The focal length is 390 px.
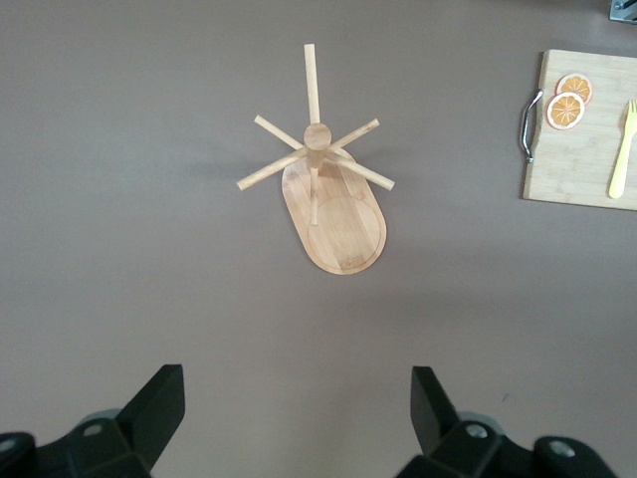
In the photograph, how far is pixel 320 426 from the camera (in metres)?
0.67

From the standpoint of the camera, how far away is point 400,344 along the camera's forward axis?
0.66 metres

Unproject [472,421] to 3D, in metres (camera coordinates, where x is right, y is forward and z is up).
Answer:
(0.050, 0.126, -0.059)

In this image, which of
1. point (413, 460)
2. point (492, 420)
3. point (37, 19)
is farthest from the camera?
point (492, 420)

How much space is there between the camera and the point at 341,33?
607 millimetres

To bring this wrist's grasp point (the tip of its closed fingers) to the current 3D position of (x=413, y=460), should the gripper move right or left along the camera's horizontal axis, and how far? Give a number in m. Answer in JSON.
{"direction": "right", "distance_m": 0.032}

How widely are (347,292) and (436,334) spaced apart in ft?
0.56

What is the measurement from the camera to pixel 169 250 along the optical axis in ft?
2.07

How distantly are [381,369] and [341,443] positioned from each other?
0.497ft

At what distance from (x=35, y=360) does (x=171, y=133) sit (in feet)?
1.46

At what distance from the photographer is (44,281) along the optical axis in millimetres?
628

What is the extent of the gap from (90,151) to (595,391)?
37.66 inches

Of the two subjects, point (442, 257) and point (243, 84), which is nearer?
point (243, 84)

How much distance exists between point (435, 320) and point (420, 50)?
1.459ft

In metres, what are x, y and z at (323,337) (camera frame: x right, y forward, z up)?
(0.004, 0.656, -0.159)

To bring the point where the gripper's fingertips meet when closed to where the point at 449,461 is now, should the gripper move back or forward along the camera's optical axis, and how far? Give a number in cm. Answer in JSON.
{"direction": "back", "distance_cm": 6.6}

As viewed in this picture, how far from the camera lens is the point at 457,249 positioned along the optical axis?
650mm

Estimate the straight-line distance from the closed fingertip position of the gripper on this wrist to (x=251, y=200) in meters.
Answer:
0.49

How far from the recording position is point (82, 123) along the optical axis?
0.60 meters

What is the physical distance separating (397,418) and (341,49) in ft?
2.06

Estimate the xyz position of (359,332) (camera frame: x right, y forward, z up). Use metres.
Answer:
(0.065, 0.658, -0.151)

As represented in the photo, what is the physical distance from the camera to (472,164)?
636mm

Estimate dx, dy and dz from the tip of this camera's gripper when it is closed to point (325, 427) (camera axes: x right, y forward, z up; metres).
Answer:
(0.018, 0.509, -0.261)

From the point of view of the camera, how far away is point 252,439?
0.67m

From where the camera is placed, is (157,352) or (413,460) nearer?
(413,460)

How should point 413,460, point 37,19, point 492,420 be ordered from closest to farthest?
point 413,460 < point 37,19 < point 492,420
